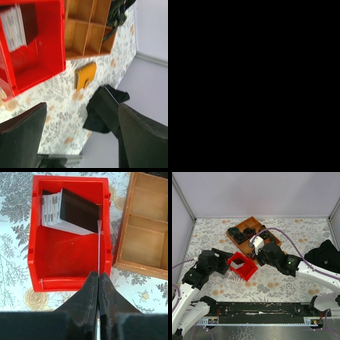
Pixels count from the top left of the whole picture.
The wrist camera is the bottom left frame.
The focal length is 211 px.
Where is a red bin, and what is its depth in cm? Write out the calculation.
Location: (33, 230)
Opposite edges: (68, 291), (72, 176)
Span in pixels = sqrt((72 - 68)^2 + (291 - 176)^2) = 115 px
Physical span ≈ 18.2 cm
Depth = focal length * physical span / span in pixels = 211 * 18.2 / 115 = 33.4 cm
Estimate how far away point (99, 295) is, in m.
0.10
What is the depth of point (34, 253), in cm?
30.0
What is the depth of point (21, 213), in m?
0.39
